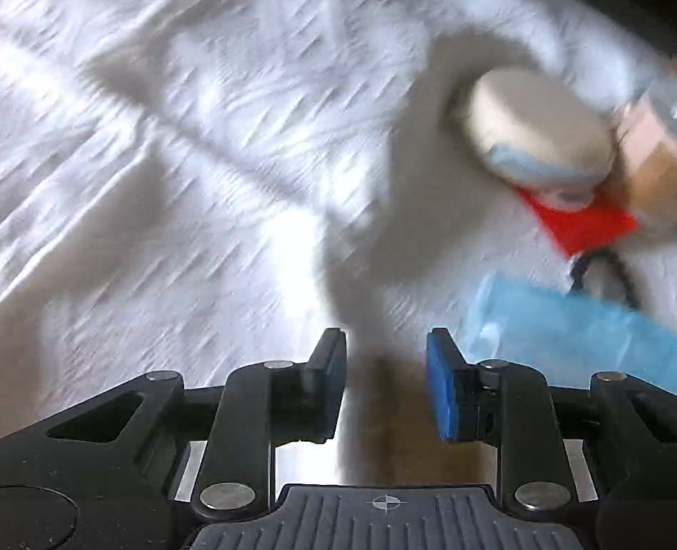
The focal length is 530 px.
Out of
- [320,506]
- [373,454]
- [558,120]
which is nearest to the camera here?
[320,506]

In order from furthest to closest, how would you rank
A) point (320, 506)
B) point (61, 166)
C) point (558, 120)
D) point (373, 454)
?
1. point (558, 120)
2. point (61, 166)
3. point (373, 454)
4. point (320, 506)

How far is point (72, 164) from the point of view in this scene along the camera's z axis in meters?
0.224

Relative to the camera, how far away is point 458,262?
261 mm

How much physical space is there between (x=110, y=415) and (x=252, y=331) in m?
0.128

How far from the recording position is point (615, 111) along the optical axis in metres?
0.350

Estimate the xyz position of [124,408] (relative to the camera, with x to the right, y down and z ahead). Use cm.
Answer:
(-3.9, 2.5, 9.0)

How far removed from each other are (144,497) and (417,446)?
160 millimetres

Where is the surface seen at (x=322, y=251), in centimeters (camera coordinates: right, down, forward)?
(-0.7, -1.0, 22.4)

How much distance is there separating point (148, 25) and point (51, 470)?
0.800ft

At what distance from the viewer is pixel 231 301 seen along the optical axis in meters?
0.220

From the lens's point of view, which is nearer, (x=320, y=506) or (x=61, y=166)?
(x=320, y=506)

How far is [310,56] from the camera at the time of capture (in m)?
0.257

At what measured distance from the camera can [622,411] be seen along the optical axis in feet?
0.258

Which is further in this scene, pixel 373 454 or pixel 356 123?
pixel 356 123

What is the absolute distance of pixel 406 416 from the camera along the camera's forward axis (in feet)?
0.696

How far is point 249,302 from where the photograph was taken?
221 millimetres

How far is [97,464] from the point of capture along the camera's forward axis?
0.225ft

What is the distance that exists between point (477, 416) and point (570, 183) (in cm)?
20.9

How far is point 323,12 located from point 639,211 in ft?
0.741

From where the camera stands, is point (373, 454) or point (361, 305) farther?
point (361, 305)

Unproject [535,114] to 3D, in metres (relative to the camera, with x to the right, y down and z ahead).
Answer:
(0.111, -0.089, 0.277)

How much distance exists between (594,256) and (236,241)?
0.194 metres
